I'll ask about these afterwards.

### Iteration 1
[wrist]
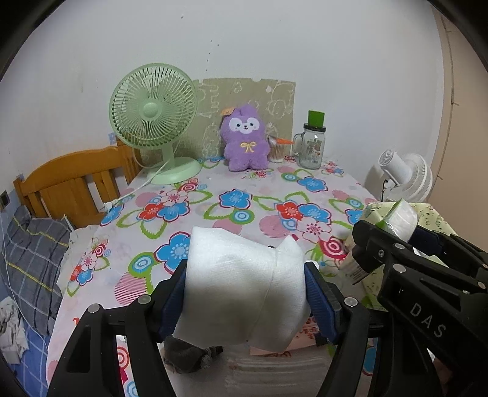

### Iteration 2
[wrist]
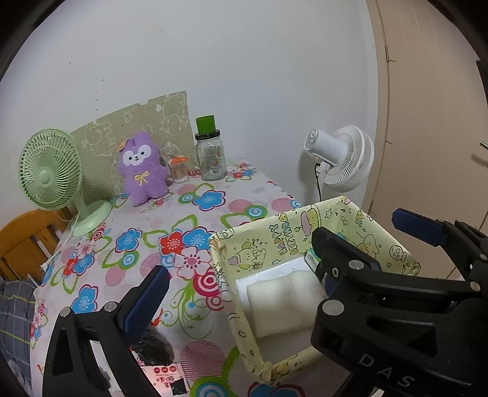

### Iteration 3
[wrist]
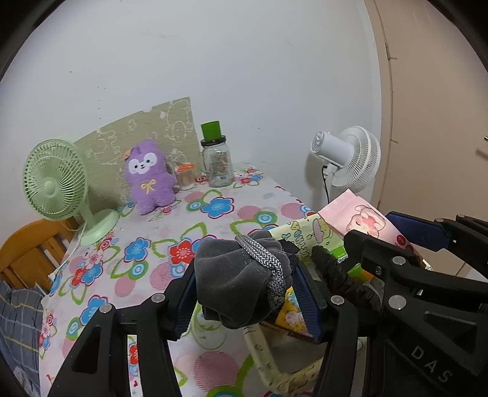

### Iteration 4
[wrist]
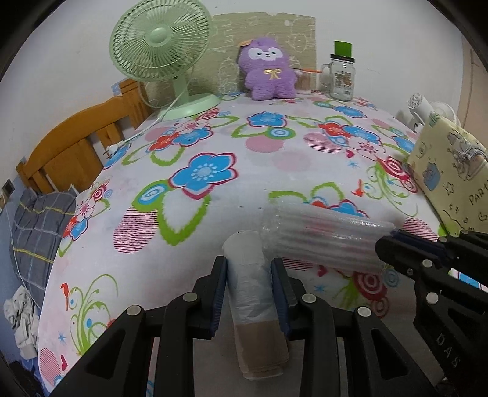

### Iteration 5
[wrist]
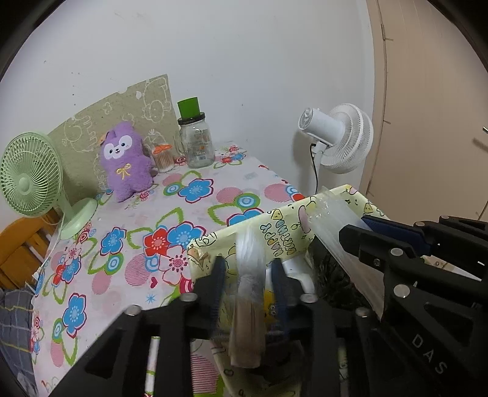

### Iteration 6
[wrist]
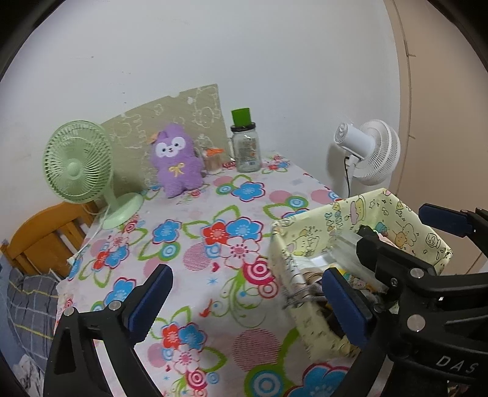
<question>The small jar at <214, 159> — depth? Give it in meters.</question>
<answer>0.555</answer>
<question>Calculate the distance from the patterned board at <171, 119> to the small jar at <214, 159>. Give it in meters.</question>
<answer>0.201</answer>
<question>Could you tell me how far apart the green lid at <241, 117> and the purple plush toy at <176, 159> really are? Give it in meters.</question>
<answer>0.212</answer>
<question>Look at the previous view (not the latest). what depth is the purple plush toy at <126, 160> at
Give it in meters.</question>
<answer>0.398</answer>
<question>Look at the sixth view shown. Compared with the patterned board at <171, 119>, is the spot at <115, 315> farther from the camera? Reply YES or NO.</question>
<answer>NO</answer>
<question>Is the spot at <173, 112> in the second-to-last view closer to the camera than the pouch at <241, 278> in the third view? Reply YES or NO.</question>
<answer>NO</answer>
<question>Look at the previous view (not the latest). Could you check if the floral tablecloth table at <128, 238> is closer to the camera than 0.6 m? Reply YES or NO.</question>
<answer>YES</answer>
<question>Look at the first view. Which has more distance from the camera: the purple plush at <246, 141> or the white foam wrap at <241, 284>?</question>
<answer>purple plush</answer>
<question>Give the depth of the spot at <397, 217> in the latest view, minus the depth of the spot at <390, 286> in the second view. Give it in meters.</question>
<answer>0.157</answer>
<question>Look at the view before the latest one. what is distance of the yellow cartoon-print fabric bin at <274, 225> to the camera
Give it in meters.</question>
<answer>0.185</answer>
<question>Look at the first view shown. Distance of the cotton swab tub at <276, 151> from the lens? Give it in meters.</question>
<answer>0.586</answer>
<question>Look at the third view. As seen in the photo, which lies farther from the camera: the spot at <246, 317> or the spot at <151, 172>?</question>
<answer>spot at <151, 172></answer>
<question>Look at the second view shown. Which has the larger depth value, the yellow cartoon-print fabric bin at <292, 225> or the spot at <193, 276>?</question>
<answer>spot at <193, 276></answer>
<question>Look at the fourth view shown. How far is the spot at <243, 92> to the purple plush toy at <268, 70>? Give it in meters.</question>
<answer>0.147</answer>
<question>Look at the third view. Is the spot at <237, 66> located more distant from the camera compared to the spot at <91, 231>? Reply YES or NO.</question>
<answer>YES</answer>
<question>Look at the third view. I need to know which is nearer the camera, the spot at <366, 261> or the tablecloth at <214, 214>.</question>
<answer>spot at <366, 261></answer>
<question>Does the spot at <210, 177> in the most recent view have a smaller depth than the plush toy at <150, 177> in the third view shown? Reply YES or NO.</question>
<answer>NO</answer>
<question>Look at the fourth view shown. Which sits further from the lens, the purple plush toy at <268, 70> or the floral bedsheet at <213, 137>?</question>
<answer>purple plush toy</answer>
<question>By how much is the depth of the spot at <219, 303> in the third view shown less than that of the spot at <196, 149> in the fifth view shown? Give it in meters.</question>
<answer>0.371</answer>
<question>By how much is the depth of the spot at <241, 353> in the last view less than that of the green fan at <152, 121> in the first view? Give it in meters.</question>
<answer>0.164</answer>
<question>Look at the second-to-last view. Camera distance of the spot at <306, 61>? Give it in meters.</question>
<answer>0.543</answer>
